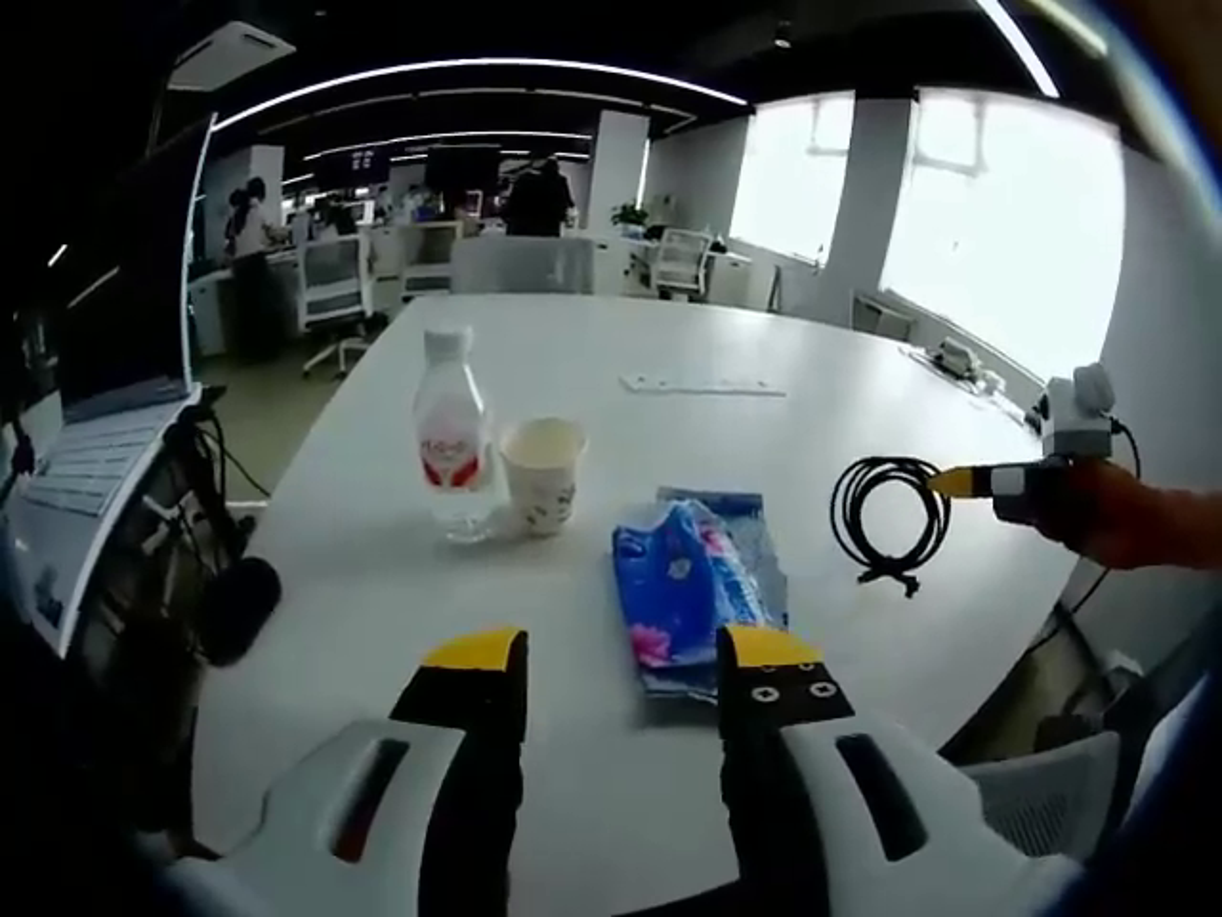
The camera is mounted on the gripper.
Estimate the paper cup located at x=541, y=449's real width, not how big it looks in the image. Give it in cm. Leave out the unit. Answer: 5.1
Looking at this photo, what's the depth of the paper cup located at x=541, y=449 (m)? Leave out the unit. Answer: 0.319
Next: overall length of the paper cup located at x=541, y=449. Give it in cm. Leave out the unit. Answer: 9.4
